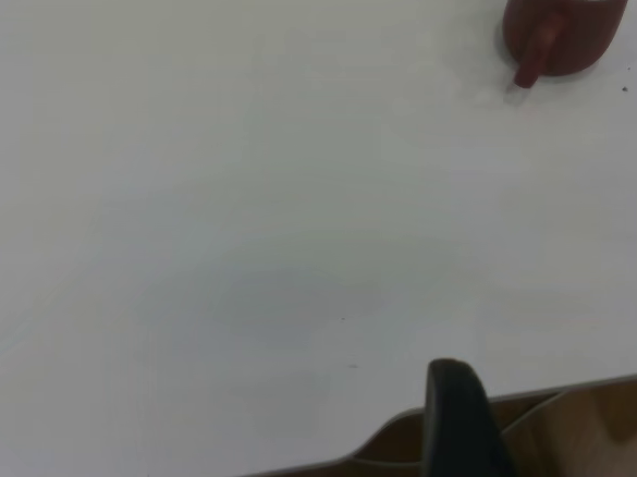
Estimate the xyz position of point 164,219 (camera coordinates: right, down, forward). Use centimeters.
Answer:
(-12.0, -1.5, 52.2)

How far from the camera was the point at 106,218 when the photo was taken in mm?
523

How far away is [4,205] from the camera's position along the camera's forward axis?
0.53 metres

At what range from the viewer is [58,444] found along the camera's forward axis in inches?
17.64

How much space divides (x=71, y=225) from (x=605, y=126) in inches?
17.13

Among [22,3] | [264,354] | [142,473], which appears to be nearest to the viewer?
[142,473]

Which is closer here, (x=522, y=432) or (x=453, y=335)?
(x=453, y=335)

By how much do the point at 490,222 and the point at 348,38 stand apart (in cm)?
21.3

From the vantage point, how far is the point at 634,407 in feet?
4.19

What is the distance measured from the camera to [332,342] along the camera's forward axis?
476 millimetres

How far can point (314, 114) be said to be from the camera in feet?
1.85

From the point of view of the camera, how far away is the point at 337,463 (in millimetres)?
444

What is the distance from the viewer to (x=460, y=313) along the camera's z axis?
48.4cm

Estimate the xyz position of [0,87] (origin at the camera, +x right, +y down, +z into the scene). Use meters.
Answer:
(-0.272, -0.129, 0.580)

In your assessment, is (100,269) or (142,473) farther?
(100,269)

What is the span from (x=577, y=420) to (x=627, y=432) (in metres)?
0.09

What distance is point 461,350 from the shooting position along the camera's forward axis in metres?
0.47

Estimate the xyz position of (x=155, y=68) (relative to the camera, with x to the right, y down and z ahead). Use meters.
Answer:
(-0.142, -0.148, 0.588)

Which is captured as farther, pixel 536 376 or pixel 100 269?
pixel 100 269

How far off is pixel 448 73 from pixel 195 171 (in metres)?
0.23

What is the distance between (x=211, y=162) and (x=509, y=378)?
282 mm

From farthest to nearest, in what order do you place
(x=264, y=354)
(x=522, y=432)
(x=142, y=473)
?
(x=522, y=432) → (x=264, y=354) → (x=142, y=473)

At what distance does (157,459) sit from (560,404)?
1.03m
